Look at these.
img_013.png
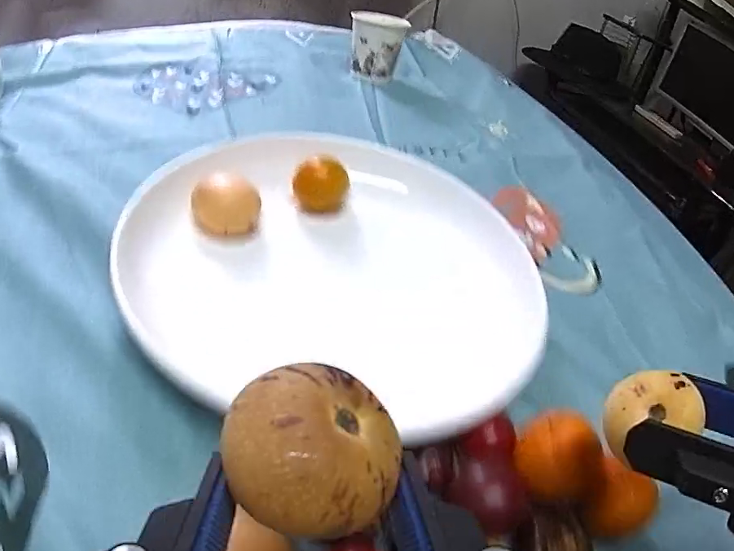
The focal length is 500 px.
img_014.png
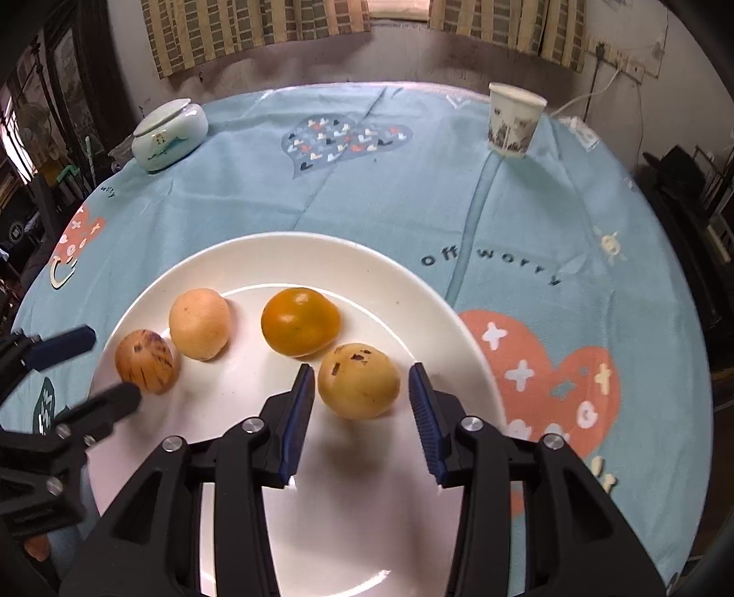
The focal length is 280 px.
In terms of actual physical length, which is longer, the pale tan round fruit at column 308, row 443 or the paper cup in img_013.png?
paper cup

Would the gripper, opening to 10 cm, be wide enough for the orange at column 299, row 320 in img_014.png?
yes

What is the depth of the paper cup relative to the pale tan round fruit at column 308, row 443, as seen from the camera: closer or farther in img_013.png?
farther

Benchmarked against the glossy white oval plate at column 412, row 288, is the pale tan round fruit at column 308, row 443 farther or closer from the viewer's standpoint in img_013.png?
closer

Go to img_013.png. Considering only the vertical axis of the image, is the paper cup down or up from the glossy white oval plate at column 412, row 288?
up

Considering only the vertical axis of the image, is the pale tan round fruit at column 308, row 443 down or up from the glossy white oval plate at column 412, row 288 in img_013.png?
down

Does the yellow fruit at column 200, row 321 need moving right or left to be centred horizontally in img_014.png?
right

